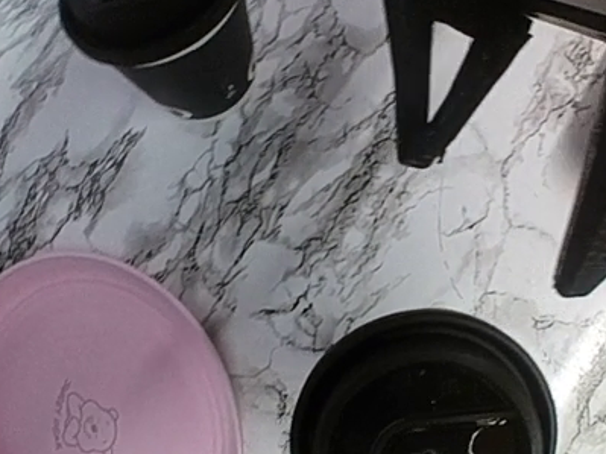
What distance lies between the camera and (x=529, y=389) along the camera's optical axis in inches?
5.44

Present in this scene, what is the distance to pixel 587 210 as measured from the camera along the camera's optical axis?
110mm

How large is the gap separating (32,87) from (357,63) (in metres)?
0.228

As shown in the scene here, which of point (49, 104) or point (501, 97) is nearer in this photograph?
point (501, 97)

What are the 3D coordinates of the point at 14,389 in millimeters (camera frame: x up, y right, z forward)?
(-99, -182, 277)

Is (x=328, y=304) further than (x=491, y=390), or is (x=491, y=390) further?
(x=328, y=304)

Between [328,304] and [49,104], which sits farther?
[49,104]

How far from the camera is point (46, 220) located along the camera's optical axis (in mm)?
303

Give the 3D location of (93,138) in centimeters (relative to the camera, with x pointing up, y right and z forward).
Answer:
(5.7, -13.6, 31.0)

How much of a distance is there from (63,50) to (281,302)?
0.238 metres

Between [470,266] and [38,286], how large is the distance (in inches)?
9.92

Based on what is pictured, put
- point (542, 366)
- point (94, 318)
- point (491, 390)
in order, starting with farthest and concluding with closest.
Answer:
point (94, 318) > point (542, 366) > point (491, 390)

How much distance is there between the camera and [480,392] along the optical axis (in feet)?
0.452

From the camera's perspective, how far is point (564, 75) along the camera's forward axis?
287 millimetres

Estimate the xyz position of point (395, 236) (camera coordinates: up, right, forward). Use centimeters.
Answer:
(-0.5, 5.1, 27.9)

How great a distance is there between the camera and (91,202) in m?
0.302

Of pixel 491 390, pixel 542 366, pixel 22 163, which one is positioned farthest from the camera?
pixel 22 163

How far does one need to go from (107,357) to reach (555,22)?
0.280 m

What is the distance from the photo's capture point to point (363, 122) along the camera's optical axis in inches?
11.56

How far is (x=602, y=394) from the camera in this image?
24.8 centimetres

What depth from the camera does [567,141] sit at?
0.915 feet
